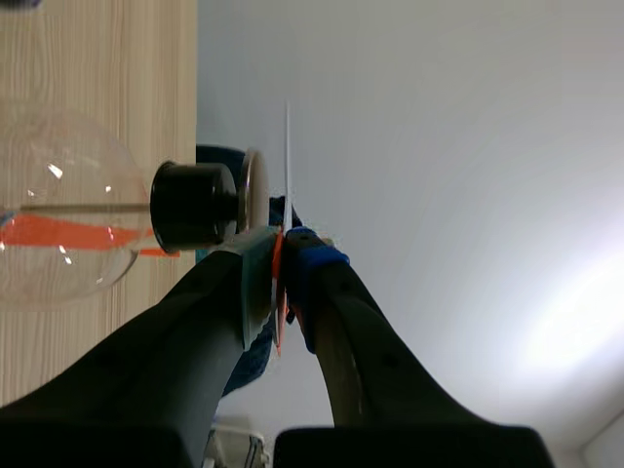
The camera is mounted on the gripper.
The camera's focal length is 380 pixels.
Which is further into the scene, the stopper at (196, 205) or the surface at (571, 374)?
the surface at (571, 374)
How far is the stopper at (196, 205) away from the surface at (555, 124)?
110.1cm
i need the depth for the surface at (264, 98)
95.4cm
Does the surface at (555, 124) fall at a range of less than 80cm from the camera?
no
